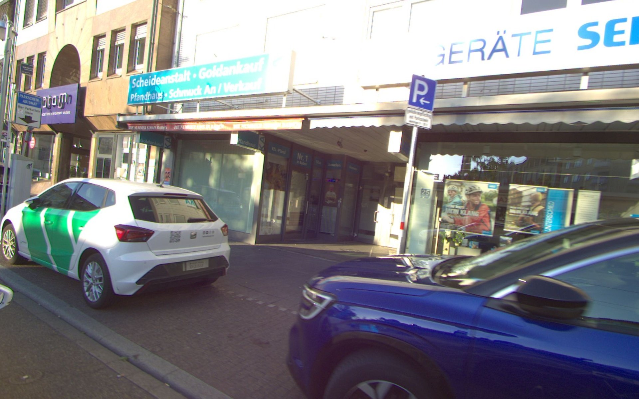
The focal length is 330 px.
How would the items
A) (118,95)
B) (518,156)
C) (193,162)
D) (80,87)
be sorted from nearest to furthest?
(518,156) < (193,162) < (118,95) < (80,87)

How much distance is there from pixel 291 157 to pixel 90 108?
9.04 m

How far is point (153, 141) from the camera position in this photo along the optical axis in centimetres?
1035

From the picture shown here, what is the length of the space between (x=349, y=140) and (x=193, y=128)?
13.2 ft

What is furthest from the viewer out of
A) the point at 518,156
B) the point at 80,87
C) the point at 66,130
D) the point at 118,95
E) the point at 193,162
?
the point at 66,130

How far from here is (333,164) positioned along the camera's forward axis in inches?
450

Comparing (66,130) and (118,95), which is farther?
(66,130)

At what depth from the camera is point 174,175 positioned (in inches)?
426

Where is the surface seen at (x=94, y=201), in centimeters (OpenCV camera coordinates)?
(-274, -8, 397)

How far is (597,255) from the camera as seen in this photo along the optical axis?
57.0 inches

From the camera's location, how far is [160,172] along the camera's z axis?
11.2m

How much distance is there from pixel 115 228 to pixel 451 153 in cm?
713

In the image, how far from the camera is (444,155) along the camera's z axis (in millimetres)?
8382

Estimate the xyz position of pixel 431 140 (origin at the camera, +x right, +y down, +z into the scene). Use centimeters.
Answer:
(223, -132, 662)

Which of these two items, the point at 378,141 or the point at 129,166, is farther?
the point at 129,166

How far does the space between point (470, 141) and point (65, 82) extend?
18.1 meters

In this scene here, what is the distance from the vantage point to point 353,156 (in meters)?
11.2

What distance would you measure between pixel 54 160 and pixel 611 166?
22.1m

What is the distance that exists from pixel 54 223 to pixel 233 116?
4140 millimetres

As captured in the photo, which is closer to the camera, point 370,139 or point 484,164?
point 370,139

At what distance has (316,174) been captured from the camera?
11659 millimetres

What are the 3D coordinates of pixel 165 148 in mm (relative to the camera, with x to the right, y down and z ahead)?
(-5086, -1897, 10755)

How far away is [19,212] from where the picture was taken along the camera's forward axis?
191 inches
